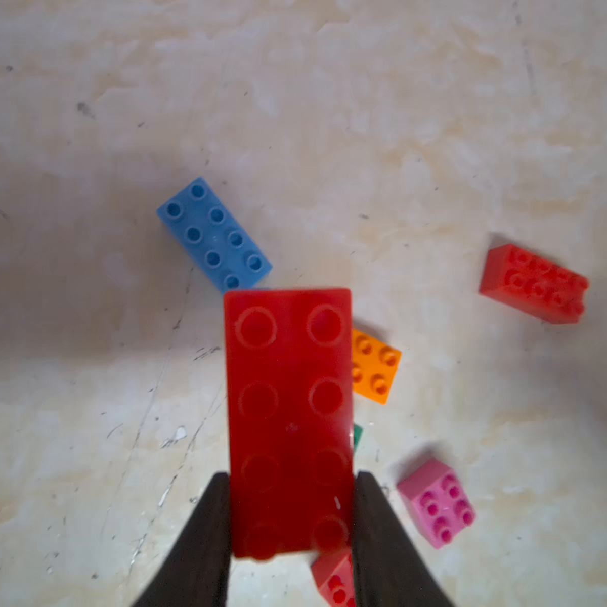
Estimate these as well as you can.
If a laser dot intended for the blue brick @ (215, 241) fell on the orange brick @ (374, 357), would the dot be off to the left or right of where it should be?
right
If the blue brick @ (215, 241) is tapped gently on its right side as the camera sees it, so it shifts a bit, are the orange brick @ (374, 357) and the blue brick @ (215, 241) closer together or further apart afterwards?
further apart
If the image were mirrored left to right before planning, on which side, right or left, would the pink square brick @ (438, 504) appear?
left
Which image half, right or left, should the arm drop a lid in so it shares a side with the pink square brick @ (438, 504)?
right
